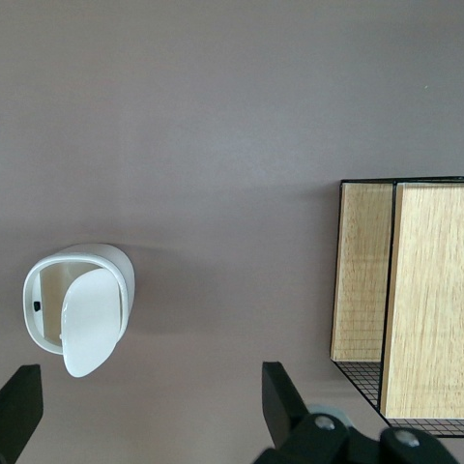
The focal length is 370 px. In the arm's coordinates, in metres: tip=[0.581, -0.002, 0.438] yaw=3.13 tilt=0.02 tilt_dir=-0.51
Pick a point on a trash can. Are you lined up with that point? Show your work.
Trash can: at (118, 278)
Spot straight below the gripper: (178, 232)
Gap right in the image ≈ -0.075 m
Gap up in the image ≈ -0.041 m
Image right, in the arm's axes = (cos(yaw), sin(yaw)) = (cos(3.13), sin(3.13)) = (-1.000, 0.012)
Image up, in the arm's axes = (-sin(yaw), cos(yaw)) = (-0.012, -1.000)
Move = gap right * image right + gap up * image up = -0.075 * (-1.000, 0.012) + (-0.041) * (-0.012, -1.000) = (0.075, 0.040) m
New position = tip + move = (0.581, -0.002) + (0.075, 0.040) = (0.656, 0.038) m
Distance to move = sqrt(0.075^2 + 0.040^2) = 0.085 m
Lined up (within 0.02 m)? 0.085 >= 0.02, so no
